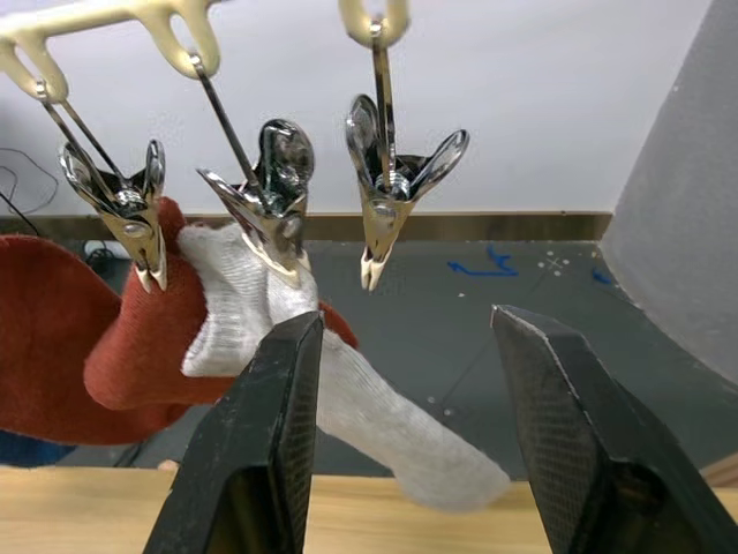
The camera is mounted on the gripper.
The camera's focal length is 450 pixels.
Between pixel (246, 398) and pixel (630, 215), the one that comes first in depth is pixel (246, 398).
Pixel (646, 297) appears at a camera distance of 0.906 metres.
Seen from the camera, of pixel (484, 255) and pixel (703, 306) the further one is pixel (484, 255).
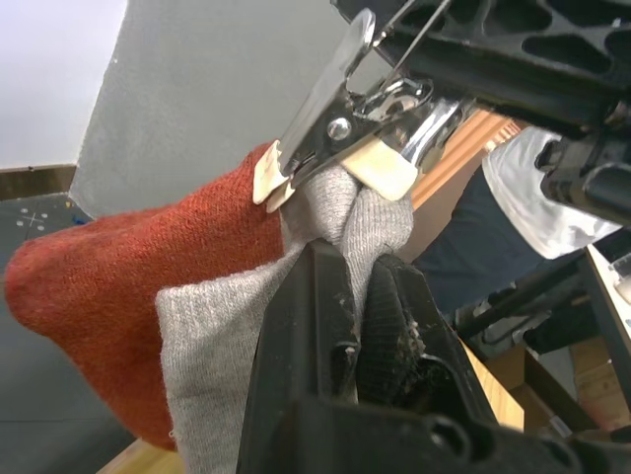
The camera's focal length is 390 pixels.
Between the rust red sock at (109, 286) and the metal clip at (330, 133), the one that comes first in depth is the metal clip.
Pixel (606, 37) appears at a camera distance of 0.072 metres.
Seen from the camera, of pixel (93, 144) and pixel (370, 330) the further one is pixel (93, 144).
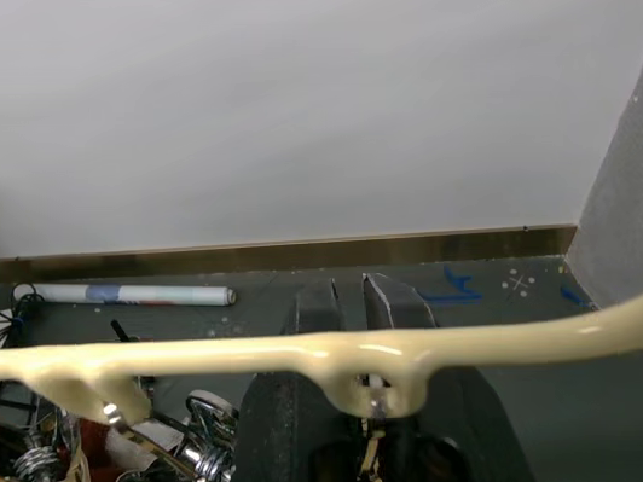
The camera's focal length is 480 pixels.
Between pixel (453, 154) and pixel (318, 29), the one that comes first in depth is pixel (318, 29).
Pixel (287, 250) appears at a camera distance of 1.039 metres.
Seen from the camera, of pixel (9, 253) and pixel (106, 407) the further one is pixel (9, 253).
